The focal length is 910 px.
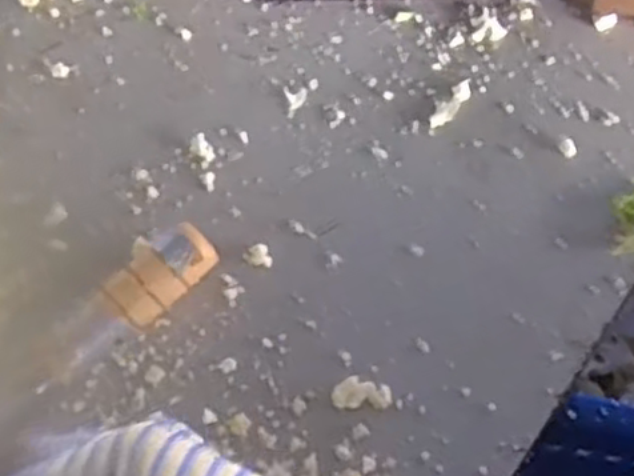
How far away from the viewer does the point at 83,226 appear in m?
0.45

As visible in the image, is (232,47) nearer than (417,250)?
No

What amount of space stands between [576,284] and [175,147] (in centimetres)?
21.1

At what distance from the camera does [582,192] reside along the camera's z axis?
0.44 metres

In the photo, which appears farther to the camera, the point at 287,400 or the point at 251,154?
the point at 251,154

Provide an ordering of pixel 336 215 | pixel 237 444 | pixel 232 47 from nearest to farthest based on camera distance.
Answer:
1. pixel 237 444
2. pixel 336 215
3. pixel 232 47

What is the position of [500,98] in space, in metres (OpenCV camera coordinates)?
(0.096, -0.074, 0.470)

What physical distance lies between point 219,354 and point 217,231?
0.202 ft

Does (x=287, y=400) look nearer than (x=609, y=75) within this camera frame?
Yes

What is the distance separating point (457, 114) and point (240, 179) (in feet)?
0.38

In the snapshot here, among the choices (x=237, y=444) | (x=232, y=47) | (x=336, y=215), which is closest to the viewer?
(x=237, y=444)

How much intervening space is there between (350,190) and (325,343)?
8.0 centimetres

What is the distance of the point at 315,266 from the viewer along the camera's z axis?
0.43 m

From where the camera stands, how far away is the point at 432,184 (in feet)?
1.47

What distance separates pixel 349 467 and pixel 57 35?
285mm

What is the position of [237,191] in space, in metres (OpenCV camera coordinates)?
(-0.039, -0.023, 0.454)

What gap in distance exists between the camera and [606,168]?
17.54 inches

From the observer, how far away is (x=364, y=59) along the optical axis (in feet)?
1.60

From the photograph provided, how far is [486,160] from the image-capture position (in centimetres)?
45.5

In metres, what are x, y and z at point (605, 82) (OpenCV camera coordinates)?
(0.152, -0.082, 0.467)

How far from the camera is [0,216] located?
45.1cm

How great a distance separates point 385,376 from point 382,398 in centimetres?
1.1

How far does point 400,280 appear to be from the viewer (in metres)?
0.43
